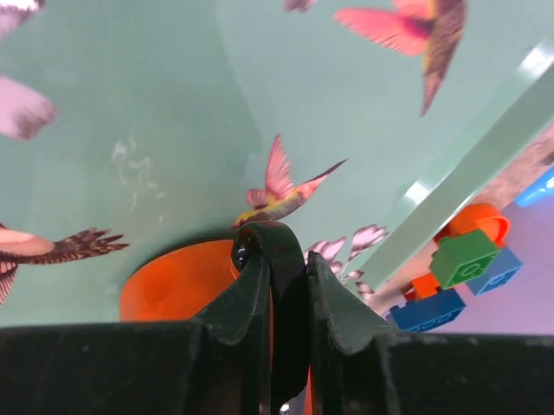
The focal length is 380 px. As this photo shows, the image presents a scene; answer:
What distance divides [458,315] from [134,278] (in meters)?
0.281

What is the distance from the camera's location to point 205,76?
114 millimetres

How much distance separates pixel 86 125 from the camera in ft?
0.372

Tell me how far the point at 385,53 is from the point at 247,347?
0.112 metres

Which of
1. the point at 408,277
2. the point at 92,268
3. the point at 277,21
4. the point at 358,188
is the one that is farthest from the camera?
the point at 408,277

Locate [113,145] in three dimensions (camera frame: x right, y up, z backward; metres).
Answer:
(-0.052, 0.020, -0.121)

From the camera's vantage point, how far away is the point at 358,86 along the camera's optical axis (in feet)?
0.446

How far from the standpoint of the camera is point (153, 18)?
3.82 inches

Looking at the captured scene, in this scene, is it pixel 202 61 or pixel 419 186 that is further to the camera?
pixel 419 186

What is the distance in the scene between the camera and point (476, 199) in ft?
0.827

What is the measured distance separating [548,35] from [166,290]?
19.1 cm

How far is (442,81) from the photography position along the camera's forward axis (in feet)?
0.491

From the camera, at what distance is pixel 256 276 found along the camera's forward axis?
110 mm

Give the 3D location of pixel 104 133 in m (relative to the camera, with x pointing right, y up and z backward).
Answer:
(-0.052, 0.023, -0.117)

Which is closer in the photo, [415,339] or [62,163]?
[415,339]

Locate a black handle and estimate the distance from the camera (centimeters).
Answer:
(291,304), 11.5 centimeters

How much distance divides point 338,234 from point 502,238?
15.1 cm

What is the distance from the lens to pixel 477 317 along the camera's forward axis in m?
0.316
